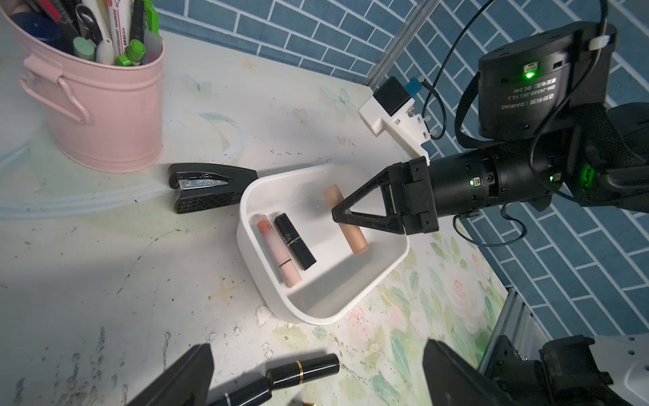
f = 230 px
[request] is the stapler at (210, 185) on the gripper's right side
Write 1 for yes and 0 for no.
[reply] 0
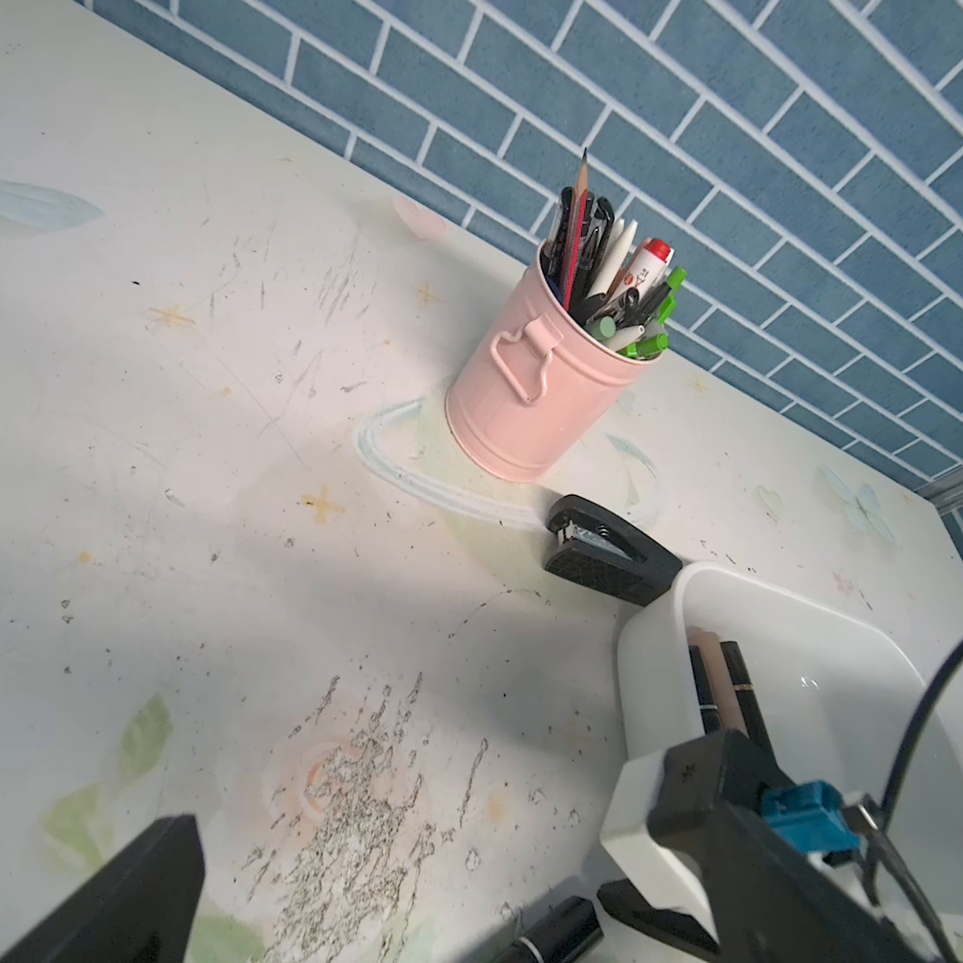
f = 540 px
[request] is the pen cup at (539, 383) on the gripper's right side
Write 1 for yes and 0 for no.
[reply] 1
